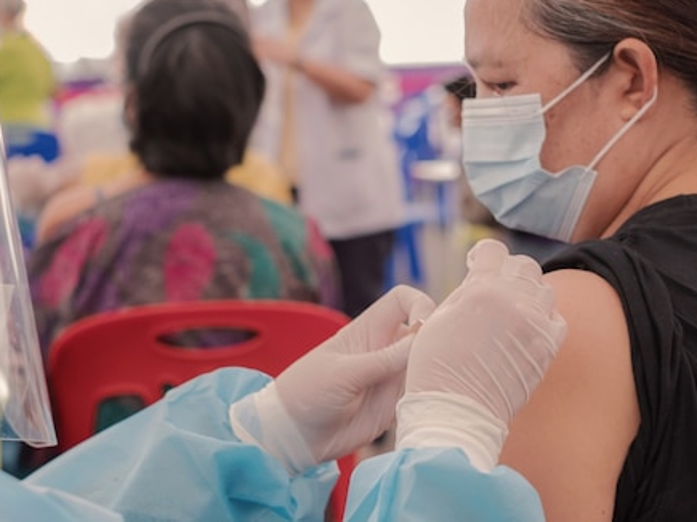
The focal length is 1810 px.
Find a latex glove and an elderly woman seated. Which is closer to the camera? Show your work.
Latex glove: at (479, 356), depth ~ 141.0 cm
Elderly woman seated: at (178, 188), depth ~ 233.7 cm
Compare the depths: 141.0 < 233.7
Closer: latex glove
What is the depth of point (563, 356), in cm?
145.4
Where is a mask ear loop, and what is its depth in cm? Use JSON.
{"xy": [624, 130], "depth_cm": 164.9}
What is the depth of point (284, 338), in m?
2.090
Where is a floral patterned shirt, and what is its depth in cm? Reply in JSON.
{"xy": [178, 253], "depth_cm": 226.3}
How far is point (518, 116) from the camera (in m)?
1.681
